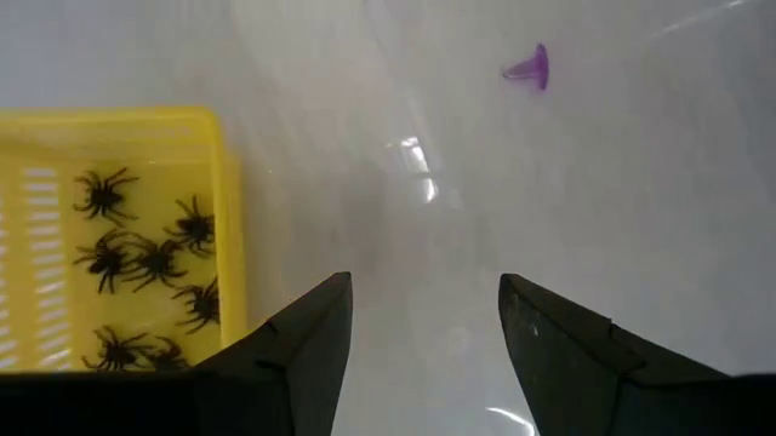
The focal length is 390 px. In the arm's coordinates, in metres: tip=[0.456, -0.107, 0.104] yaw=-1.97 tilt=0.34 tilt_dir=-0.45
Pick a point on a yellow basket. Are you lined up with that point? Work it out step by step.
Yellow basket: at (230, 207)
Spot straight below the gripper: (408, 257)
Gap right in the picture ≈ -0.076 m
Gap up in the picture ≈ 0.026 m
Picture right, in the arm's axes = (cos(yaw), sin(yaw)) = (cos(-1.97), sin(-1.97)) = (-0.389, -0.921)
Picture up, in the arm's axes = (-sin(yaw), cos(yaw)) = (0.921, -0.389)
Move = gap right × picture right + gap up × picture up = -0.076 × (-0.389, -0.921) + 0.026 × (0.921, -0.389) = (0.054, 0.060) m
Goal = tip + move = (0.456, -0.107) + (0.054, 0.060) = (0.510, -0.047) m
Length of the move = √(0.054² + 0.060²) = 0.081 m
Lined up (within 0.02 m)? 0.081 ≥ 0.02, so no
